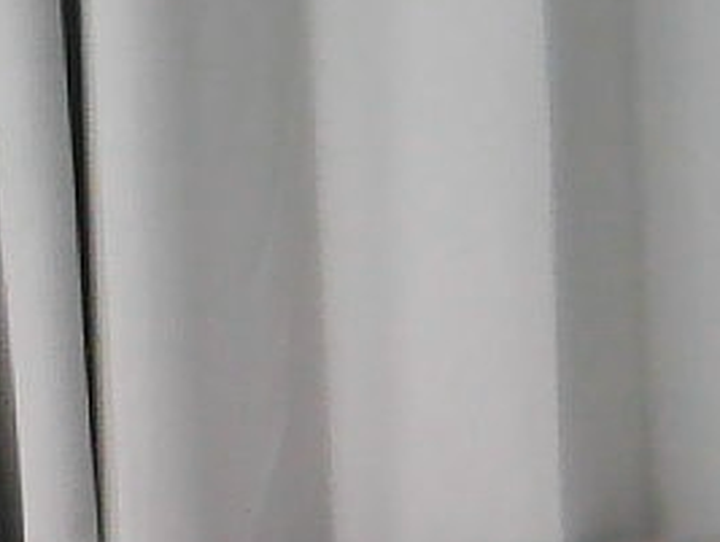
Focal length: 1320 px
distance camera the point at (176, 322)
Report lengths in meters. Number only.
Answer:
0.650
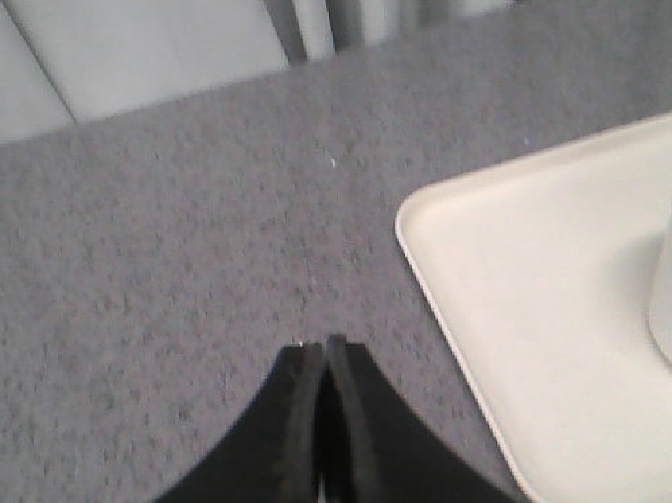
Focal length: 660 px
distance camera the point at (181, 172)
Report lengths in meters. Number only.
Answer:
0.504
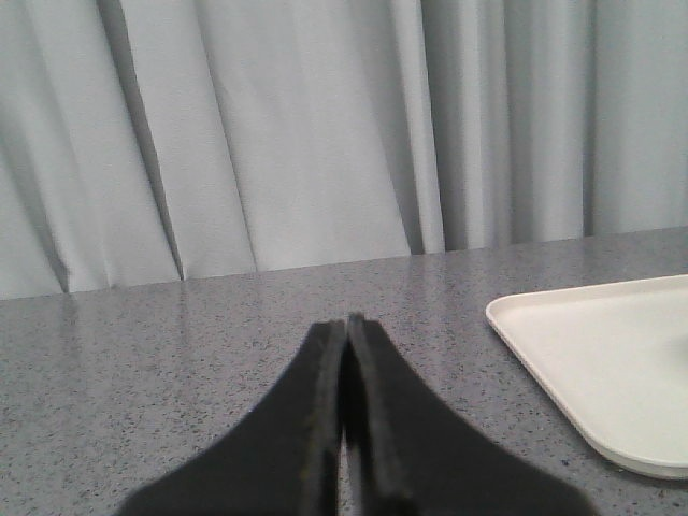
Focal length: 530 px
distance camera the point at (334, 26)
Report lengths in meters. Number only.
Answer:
0.591
